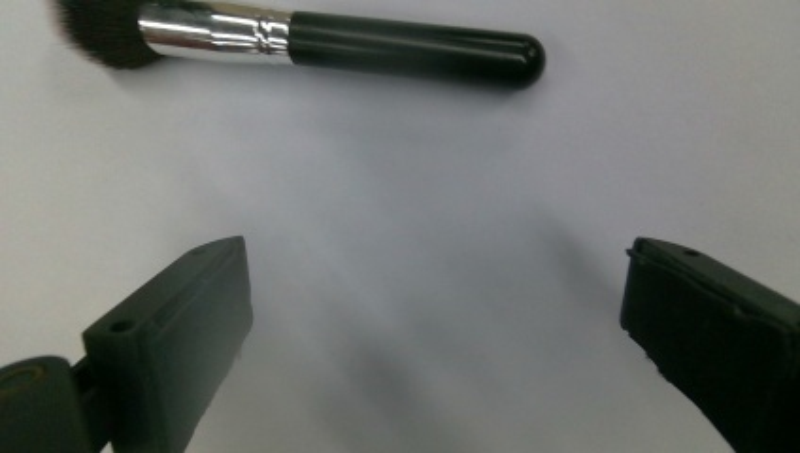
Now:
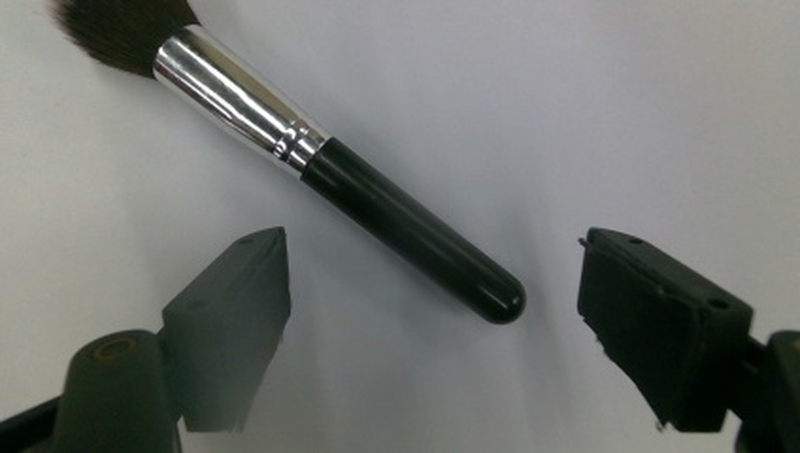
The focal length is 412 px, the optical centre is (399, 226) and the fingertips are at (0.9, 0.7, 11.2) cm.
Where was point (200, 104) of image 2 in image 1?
[190, 48]
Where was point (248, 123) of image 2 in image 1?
[227, 37]
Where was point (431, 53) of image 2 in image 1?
out of view
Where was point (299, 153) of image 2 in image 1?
[276, 37]
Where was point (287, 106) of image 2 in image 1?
[249, 6]
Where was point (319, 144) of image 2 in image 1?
[288, 19]
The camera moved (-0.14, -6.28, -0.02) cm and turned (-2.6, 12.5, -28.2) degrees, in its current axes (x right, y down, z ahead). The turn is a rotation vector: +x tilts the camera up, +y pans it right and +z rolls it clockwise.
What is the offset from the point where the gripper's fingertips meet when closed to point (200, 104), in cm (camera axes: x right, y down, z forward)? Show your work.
Same point in image 1: (190, 48)
Lens distortion: small
Without the rotation = (190, 48) rotated by (2.6, -12.5, 28.2) degrees = (196, -111)
Shift in y = -111 - 104 = -215 px
Pixels from centre = -111 - 226 = -337 px
Depth = (focal length * move down - pixels from centre * move ahead) / shift = (412 * (-6.28) - (-337) * (-0.02)) / (-215) = (-2587.36 - 6.74) / (-215) = -2594.1 / (-215) = 12.1 cm
Right of the camera = (x - centre x) * depth / focal length = (200 - 399) * 12.1 / 412 = -5.8 cm
Down from the camera = (y - centre y) * depth / focal length = (104 - 226) * 12.1 / 412 = -3.6 cm
From the fingertips = (right, down, depth) - fingertips = (-5.8, -3.6, 12.1) - (0.9, 0.7, 11.2) = (-6.7, -4.3, 0.9) cm
Would closing now pinch that exact spot? no
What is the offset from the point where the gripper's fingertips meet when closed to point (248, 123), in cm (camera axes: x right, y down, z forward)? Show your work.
Same point in image 1: (227, 37)
Lens distortion: small
Without the rotation = (227, 37) rotated by (2.6, -12.5, 28.2) degrees = (242, -95)
Shift in y = -95 - 123 = -218 px
Pixels from centre = -95 - 226 = -321 px
Depth = (focal length * move down - pixels from centre * move ahead) / shift = (412 * (-6.28) - (-321) * (-0.02)) / (-218) = (-2587.36 - 6.42) / (-218) = -2593.78 / (-218) = 11.9 cm
Right of the camera = (x - centre x) * depth / focal length = (248 - 399) * 11.9 / 412 = -4.4 cm
Down from the camera = (y - centre y) * depth / focal length = (123 - 226) * 11.9 / 412 = -3.0 cm
From the fingertips = (right, down, depth) - fingertips = (-4.4, -3.0, 11.9) - (0.9, 0.7, 11.2) = (-5.3, -3.7, 0.7) cm
Would closing now pinch that exact spot? no
